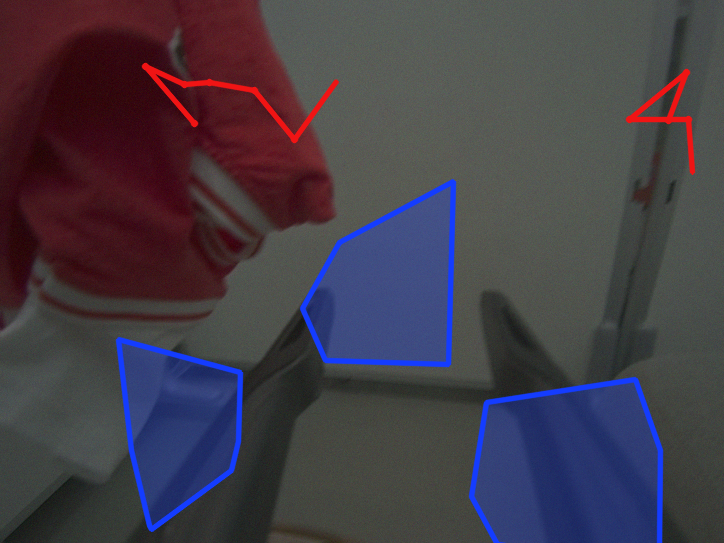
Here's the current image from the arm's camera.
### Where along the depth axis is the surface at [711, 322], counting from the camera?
Approximately 24.1 inches.

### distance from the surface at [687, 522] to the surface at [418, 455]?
Somewhere around 19.6 inches.

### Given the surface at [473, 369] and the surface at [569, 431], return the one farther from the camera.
The surface at [473, 369] is more distant.

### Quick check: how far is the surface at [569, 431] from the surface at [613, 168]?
It comes to 26.2 inches.

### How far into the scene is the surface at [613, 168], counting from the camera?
Somewhere near 22.7 inches.

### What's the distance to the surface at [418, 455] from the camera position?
I'd estimate 28.2 inches.

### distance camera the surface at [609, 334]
That's 25.8 inches.

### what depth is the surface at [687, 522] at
About 10.5 inches from the camera.

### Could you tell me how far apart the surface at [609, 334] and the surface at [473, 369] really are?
Looks like 10.6 inches.

